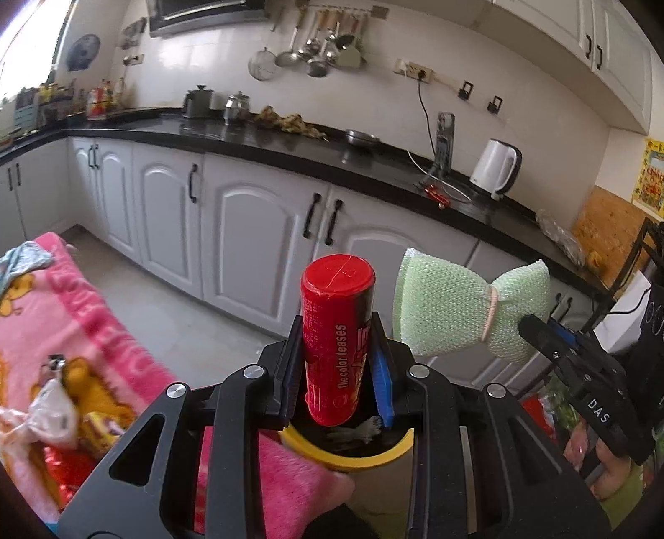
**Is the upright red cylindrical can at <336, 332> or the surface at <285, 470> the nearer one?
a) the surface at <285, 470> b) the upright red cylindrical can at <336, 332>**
b) the upright red cylindrical can at <336, 332>

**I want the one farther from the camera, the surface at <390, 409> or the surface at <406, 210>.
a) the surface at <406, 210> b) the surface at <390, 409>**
a) the surface at <406, 210>

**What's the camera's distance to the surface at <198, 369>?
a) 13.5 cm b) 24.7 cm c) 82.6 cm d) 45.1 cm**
c) 82.6 cm

